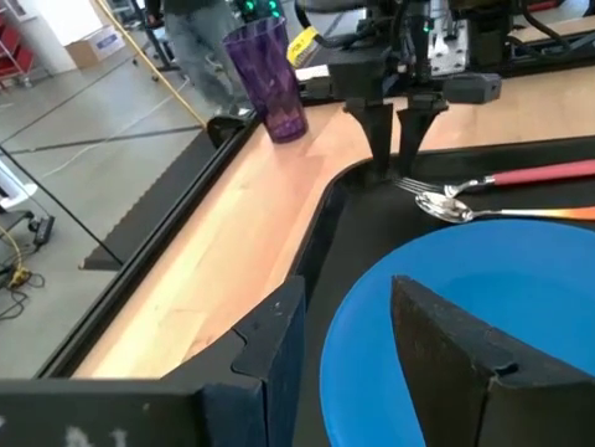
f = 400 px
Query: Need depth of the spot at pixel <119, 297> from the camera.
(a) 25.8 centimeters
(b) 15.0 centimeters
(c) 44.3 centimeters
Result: c
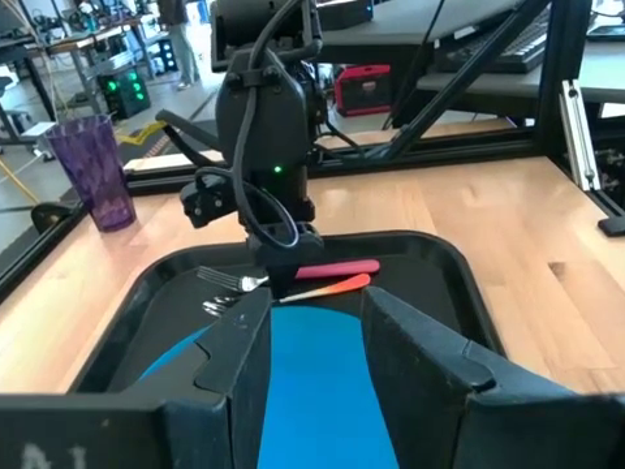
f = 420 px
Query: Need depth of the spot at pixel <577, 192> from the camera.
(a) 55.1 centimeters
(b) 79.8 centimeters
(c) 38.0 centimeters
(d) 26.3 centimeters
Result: a
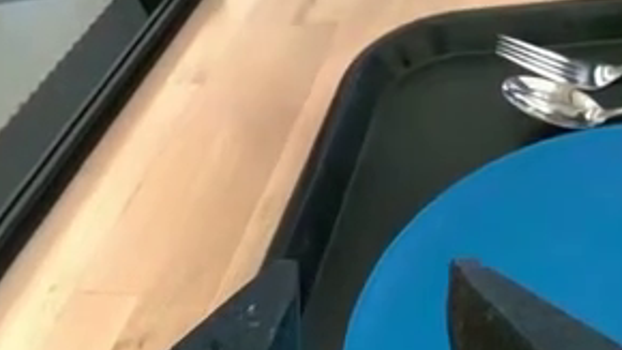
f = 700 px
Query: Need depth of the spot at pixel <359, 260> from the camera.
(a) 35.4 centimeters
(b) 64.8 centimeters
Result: a
